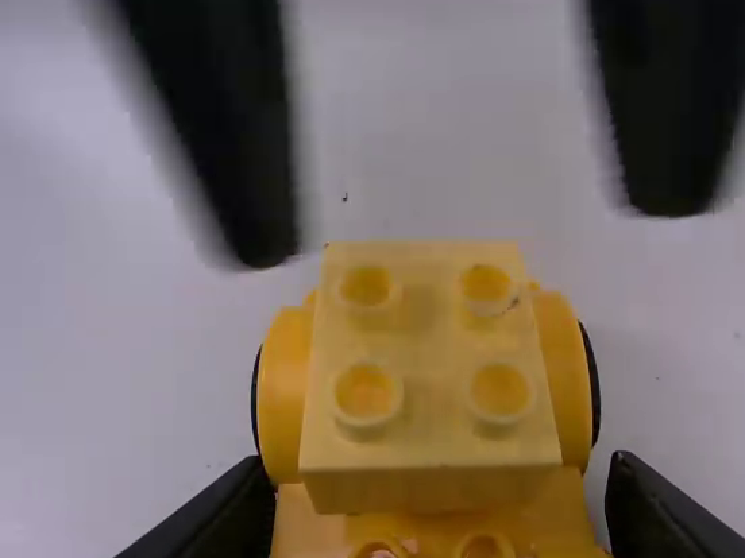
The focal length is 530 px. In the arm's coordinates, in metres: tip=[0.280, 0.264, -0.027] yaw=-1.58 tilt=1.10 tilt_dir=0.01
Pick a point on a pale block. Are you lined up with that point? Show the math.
Pale block: at (431, 413)
Where the gripper would land, going straight down: (437, 484)
Error right in the image: about 0.000 m
Error up in the image: about 0.001 m
Image right, in the arm's axes = (cos(yaw), sin(yaw)) = (cos(-1.58), sin(-1.58)) = (-0.009, -1.000)
Image up, in the arm's axes = (-sin(yaw), cos(yaw)) = (1.000, -0.009)
Move = error right * image right + error up * image up = 0.000 * (-0.009, -1.000) + 0.001 * (1.000, -0.009) = (0.001, 0.000) m
New position = tip + move = (0.280, 0.264) + (0.001, 0.000) = (0.281, 0.264) m
Distance to move = sqrt(0.001^2 + 0.000^2) = 0.001 m
Lined up (within 0.02 m)? 0.001 < 0.02, so yes
